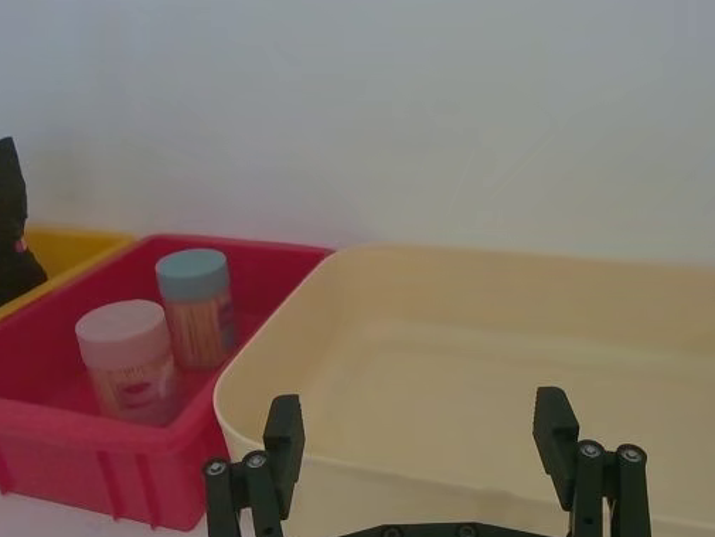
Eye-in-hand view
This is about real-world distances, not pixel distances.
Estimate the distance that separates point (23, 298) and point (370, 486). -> approx. 303mm
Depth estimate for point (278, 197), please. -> approx. 487mm
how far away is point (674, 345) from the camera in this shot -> approx. 409mm
